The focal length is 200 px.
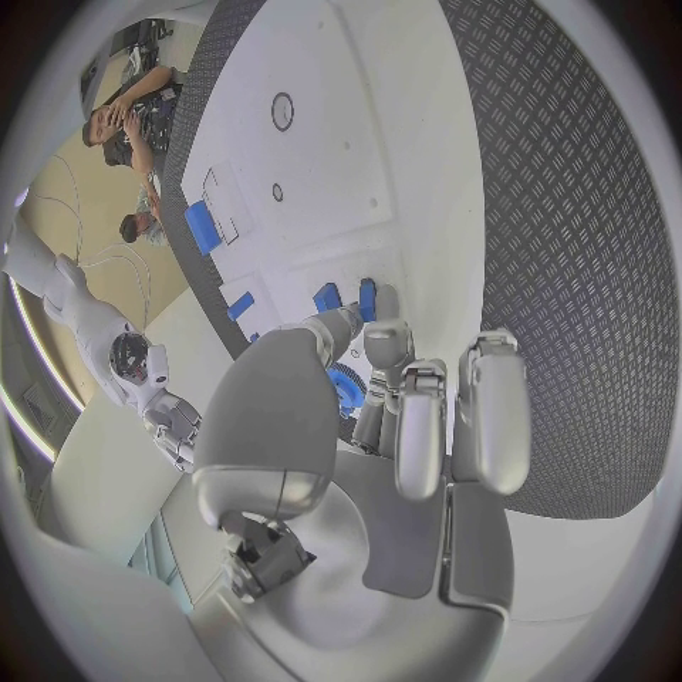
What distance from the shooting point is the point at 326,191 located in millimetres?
112

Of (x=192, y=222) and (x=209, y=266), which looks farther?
(x=209, y=266)

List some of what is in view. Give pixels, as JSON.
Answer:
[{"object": "gear", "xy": [341, 388]}]

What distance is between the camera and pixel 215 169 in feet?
0.45

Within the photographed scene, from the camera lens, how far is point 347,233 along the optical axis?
12.2 cm

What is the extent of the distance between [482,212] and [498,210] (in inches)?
0.48

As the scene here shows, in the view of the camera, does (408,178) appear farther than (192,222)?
No

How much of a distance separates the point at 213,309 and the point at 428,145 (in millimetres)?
553

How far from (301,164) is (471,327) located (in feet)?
0.47

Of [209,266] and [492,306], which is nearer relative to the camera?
[492,306]

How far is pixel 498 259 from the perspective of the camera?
87mm

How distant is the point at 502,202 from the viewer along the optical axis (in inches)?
2.78

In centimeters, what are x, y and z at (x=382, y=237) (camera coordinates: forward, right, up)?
(11.1, 2.3, 5.3)

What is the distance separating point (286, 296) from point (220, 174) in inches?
5.08

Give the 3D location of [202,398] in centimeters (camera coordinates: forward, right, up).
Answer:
(104.7, -94.3, -29.1)

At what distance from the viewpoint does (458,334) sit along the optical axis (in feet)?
0.39

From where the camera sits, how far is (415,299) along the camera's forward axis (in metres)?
0.12

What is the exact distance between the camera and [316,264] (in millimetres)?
153
